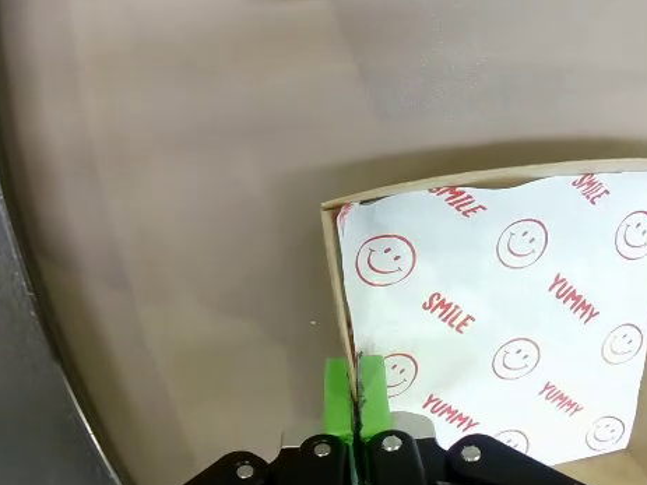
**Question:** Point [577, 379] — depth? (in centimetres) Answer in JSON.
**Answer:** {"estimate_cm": 17.1}

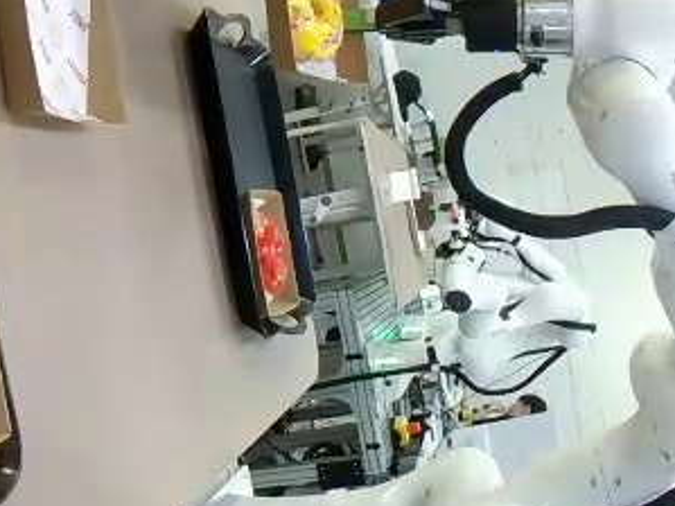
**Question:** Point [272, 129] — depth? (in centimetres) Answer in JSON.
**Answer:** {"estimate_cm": 113.7}

